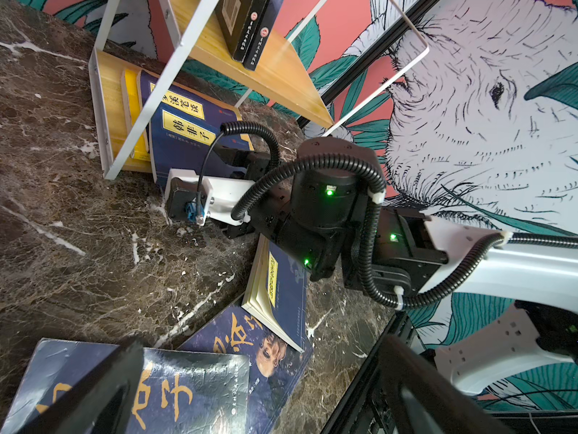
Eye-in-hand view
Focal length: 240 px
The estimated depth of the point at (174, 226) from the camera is 0.345 metres.
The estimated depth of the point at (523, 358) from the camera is 0.364 metres.
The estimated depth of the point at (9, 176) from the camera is 0.220 metres.
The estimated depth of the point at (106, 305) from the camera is 0.242 metres.
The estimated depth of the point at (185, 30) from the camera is 0.184 metres.
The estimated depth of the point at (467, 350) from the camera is 0.440 metres.
